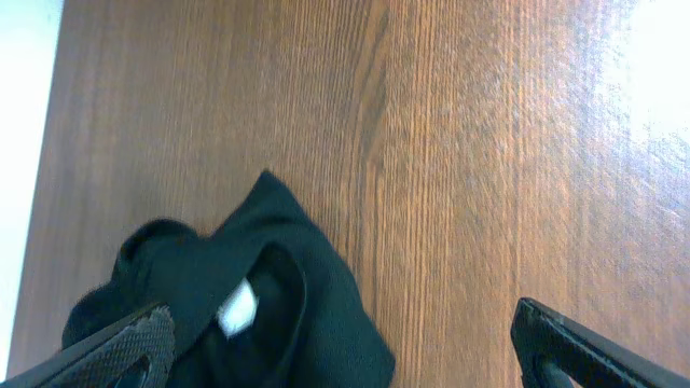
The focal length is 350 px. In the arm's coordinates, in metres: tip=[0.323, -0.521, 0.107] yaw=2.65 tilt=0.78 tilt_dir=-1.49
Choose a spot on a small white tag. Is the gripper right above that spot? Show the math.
Small white tag: at (235, 314)
Going straight down, the gripper lands at: (439, 288)
Offset right in the picture ≈ -0.097 m
Offset up in the picture ≈ -0.014 m
Picture right, in the arm's axes = (cos(yaw), sin(yaw)) = (cos(2.65), sin(2.65)) = (-0.882, 0.472)
Picture up, in the arm's axes = (-sin(yaw), cos(yaw)) = (-0.472, -0.882)
Move = offset right * picture right + offset up * picture up = -0.097 * (-0.882, 0.472) + (-0.014) * (-0.472, -0.882) = (0.092, -0.033) m
Target = tip + move = (0.323, -0.521) + (0.092, -0.033) = (0.415, -0.554) m
Length of the move = sqrt(0.092^2 + (-0.033)^2) = 0.098 m
Lined up (within 0.02 m)? 0.098 >= 0.02, so no
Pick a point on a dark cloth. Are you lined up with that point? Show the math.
Dark cloth: at (309, 345)
Going straight down, the gripper lands at: (439, 288)
Offset right in the picture ≈ -0.056 m
Offset up in the picture ≈ -0.028 m
Picture right, in the arm's axes = (cos(yaw), sin(yaw)) = (cos(2.65), sin(2.65)) = (-0.882, 0.472)
Picture up, in the arm's axes = (-sin(yaw), cos(yaw)) = (-0.472, -0.882)
Move = offset right * picture right + offset up * picture up = -0.056 * (-0.882, 0.472) + (-0.028) * (-0.472, -0.882) = (0.063, -0.002) m
Target = tip + move = (0.323, -0.521) + (0.063, -0.002) = (0.386, -0.523) m
Length of the move = sqrt(0.063^2 + (-0.002)^2) = 0.063 m
Lined up (within 0.02 m)? 0.063 >= 0.02, so no
